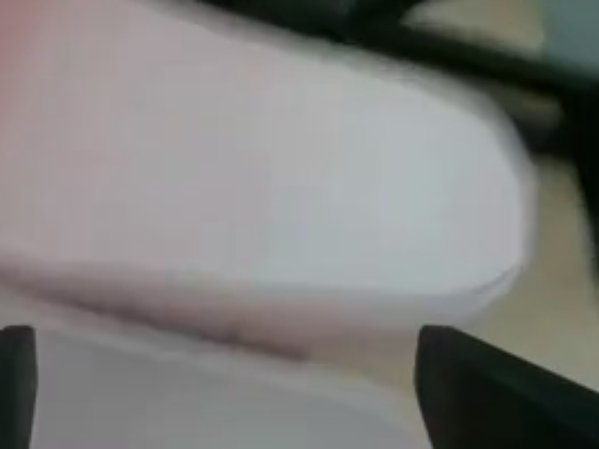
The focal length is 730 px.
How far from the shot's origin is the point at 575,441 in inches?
3.07

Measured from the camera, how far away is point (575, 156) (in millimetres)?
497

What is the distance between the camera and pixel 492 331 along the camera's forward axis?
41.1cm

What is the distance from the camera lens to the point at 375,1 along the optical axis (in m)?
0.407

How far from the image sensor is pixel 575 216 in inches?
19.00

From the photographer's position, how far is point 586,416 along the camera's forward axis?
8.1 cm

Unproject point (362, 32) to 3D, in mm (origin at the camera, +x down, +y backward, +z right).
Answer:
(-117, -459, 36)

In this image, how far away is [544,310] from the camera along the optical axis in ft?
1.414

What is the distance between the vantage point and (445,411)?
10.3cm

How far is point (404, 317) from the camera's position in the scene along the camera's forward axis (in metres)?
0.178

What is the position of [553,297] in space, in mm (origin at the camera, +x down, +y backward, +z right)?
(41, -438, 139)

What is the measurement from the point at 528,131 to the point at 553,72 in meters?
0.038

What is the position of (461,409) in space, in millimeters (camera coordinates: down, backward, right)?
(24, -99, 20)
